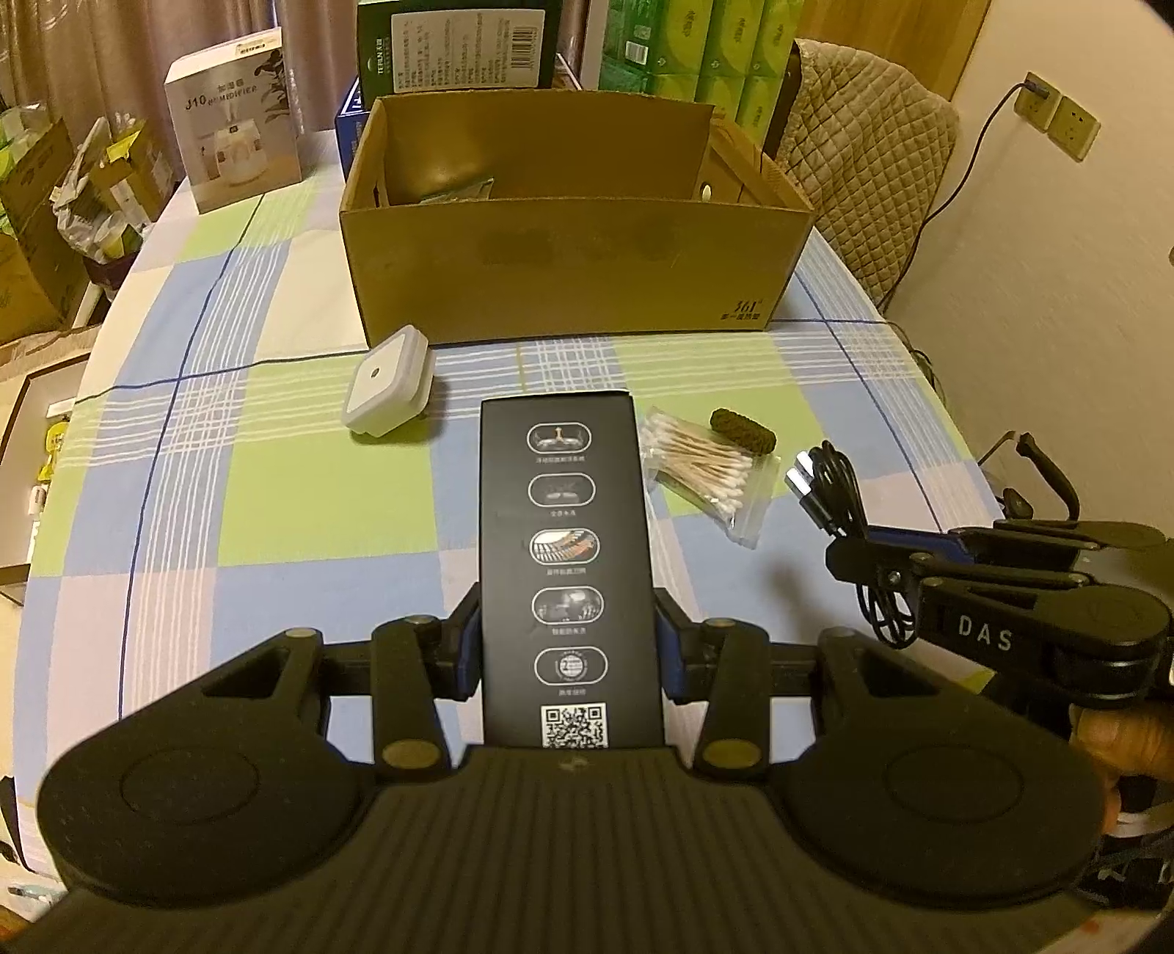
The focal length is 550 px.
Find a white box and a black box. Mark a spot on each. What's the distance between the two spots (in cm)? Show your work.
White box: pixel (235, 110), depth ≈ 40.0 cm
Black box: pixel (566, 557), depth ≈ 12.6 cm
Gap in the image plane ≈ 53.0 cm
Depth gap = 40.0 − 12.6 = 27.4 cm
Total distance = √(gap in the image plane² + depth gap²) = √(53.0² + 27.4²) = 59.7 cm
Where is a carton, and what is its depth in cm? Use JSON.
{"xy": [573, 271], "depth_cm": 36.1}
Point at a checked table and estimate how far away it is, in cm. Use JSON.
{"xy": [257, 500], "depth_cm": 31.5}
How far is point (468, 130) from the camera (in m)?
0.44
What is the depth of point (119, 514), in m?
0.29
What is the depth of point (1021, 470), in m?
0.72
